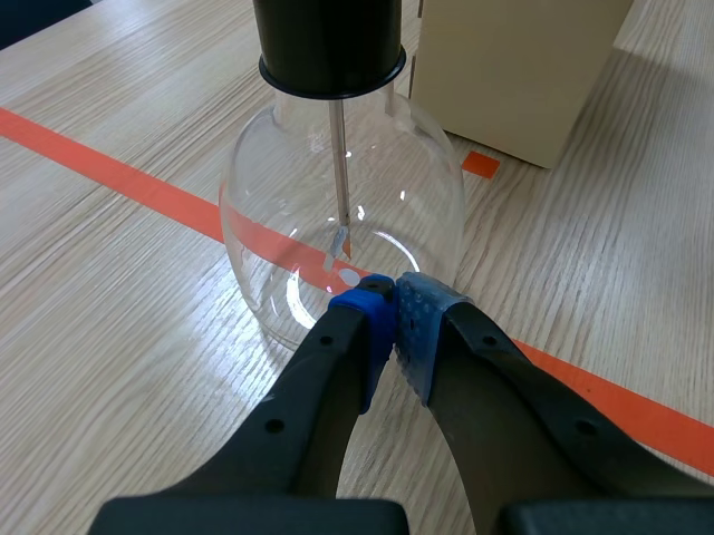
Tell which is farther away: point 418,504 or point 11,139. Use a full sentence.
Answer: When point 418,504 and point 11,139 are compared by camera distance, the farther is point 11,139.
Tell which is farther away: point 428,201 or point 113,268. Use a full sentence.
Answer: When point 428,201 and point 113,268 are compared by camera distance, the farther is point 113,268.
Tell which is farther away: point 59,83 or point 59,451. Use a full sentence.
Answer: When point 59,83 and point 59,451 are compared by camera distance, the farther is point 59,83.
